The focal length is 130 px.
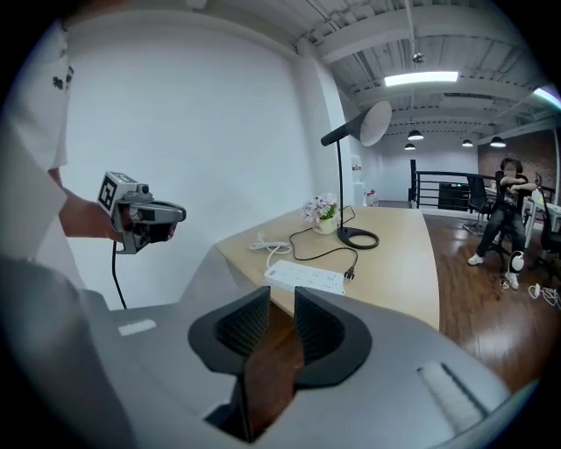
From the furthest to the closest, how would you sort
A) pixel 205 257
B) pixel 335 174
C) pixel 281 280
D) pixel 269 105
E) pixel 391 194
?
pixel 391 194 > pixel 335 174 > pixel 269 105 > pixel 205 257 > pixel 281 280

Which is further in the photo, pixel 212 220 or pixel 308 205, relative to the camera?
pixel 212 220

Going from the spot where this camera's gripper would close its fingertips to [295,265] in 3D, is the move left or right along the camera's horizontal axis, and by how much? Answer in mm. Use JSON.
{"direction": "right", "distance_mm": 53}

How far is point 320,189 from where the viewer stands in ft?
5.166

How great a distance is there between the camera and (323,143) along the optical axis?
0.545 meters

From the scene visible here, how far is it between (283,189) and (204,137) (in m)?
0.781

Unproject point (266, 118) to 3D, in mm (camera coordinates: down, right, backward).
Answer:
(-914, -131, -984)

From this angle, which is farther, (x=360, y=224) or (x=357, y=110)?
(x=357, y=110)

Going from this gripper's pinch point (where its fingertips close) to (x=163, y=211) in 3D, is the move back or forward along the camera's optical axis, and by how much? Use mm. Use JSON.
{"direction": "forward", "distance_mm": 85}

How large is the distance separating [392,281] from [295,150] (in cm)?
135.2

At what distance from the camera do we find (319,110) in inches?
47.89

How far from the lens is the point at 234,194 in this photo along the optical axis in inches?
35.97

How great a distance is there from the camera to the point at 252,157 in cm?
95.9

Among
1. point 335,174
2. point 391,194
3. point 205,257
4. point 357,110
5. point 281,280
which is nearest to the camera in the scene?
point 281,280

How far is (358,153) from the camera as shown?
11.321 feet

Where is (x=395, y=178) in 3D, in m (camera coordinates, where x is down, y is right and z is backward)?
(-1.641, 4.201, -3.859)

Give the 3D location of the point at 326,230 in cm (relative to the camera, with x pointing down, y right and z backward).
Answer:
(3.7, 22.6, -64.9)

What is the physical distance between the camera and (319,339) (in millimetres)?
73

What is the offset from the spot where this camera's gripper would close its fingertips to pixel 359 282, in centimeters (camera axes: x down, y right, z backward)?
(12.0, 23.2, -22.5)

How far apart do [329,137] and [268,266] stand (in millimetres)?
605

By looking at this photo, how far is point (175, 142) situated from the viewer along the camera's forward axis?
59.1 centimetres

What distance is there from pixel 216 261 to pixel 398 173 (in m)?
5.883

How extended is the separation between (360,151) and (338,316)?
4.823 meters

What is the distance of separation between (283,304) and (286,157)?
1.224m

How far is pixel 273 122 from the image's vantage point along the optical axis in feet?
3.408

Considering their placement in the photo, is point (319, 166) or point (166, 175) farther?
point (319, 166)

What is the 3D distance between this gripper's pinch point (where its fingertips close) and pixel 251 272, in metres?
0.412
